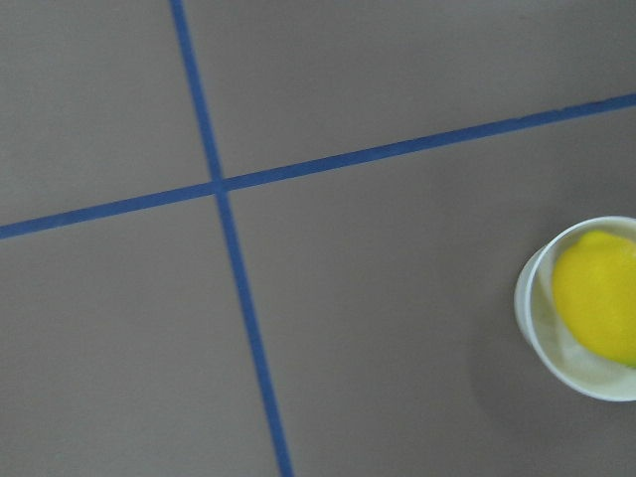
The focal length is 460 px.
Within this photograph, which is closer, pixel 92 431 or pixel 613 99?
pixel 92 431

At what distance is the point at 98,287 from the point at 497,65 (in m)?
0.332

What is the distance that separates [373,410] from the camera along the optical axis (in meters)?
0.324

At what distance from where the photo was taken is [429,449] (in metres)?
0.323

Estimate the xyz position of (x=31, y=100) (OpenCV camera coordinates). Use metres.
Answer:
(-0.208, -0.102, 0.333)

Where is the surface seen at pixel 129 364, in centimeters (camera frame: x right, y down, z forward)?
(-13.2, 8.6, 32.3)

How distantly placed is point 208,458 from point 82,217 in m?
0.191

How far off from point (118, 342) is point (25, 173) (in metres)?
0.138

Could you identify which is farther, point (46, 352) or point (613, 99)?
point (613, 99)

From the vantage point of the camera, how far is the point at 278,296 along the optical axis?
0.328m

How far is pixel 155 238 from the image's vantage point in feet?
1.079

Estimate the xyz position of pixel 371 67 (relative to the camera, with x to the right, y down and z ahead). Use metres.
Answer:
(0.039, -0.129, 0.342)

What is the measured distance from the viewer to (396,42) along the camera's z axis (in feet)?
1.127

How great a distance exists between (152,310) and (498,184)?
0.867ft

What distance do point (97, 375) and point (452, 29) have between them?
14.11 inches

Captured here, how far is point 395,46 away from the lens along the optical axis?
343 mm

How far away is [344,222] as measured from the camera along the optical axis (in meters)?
0.333

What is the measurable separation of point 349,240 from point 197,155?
126mm

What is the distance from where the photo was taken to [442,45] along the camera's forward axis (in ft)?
1.129

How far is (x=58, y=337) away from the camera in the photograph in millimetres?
322
